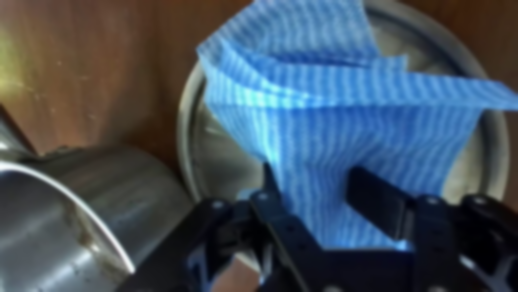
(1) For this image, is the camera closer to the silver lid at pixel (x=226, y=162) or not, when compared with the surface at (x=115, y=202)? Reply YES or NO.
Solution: NO.
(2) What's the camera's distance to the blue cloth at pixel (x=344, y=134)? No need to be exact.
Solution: 137 mm.
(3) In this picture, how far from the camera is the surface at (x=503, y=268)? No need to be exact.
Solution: 96 mm.
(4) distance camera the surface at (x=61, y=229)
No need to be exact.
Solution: 269 mm.
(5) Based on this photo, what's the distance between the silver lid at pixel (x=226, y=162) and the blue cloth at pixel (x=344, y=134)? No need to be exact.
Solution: 105 mm.
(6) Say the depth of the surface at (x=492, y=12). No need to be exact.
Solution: 143 mm.
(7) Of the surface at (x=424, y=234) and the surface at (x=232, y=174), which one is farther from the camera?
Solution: The surface at (x=232, y=174).
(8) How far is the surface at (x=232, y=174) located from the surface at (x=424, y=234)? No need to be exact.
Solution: 146 mm.
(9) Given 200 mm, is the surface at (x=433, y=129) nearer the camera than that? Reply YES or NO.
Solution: YES.
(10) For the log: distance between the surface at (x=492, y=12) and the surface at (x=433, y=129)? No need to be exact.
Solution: 64 mm.
